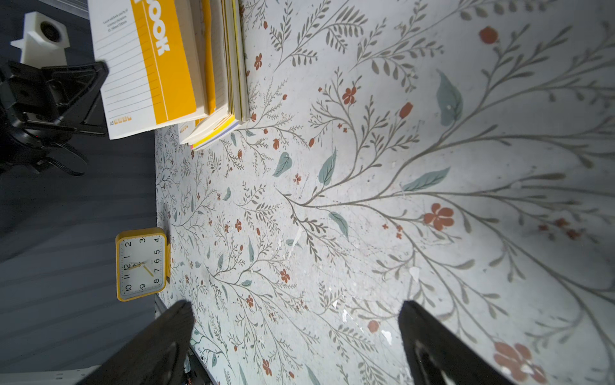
Let me know the length of the yellow clock @ [141, 263].
Answer:
15.6cm
Could you estimate how far the yellow clock @ [141, 263] is from the camera?
Answer:
51.2cm
